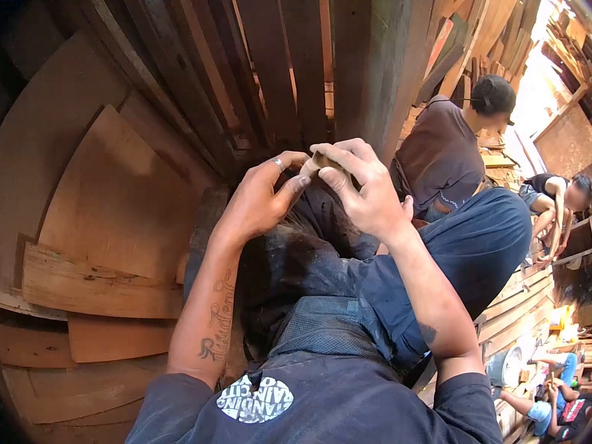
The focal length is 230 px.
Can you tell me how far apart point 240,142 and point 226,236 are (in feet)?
2.91

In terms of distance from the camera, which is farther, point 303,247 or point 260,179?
point 303,247

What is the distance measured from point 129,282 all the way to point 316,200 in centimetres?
47.6

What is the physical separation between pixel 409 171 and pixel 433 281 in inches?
30.54

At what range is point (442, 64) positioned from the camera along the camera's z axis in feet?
3.66

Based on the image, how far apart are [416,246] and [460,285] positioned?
118mm

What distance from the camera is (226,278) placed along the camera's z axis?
277mm

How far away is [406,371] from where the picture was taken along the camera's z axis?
1.213ft

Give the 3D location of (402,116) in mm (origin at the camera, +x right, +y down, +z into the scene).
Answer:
(734, -732, 1335)

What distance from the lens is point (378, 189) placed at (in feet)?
0.82

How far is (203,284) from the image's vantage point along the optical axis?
26.3 cm

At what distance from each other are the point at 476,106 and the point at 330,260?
0.75 metres

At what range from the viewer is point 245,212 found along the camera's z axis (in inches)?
10.80

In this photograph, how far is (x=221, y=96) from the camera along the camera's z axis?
2.351 ft

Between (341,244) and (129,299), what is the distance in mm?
531

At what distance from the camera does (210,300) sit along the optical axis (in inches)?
10.33

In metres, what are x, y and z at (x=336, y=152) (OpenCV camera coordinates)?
(0.050, -0.086, 0.269)

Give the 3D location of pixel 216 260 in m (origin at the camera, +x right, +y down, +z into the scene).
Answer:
(-0.098, 0.047, 0.264)

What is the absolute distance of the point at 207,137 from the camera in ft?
2.49
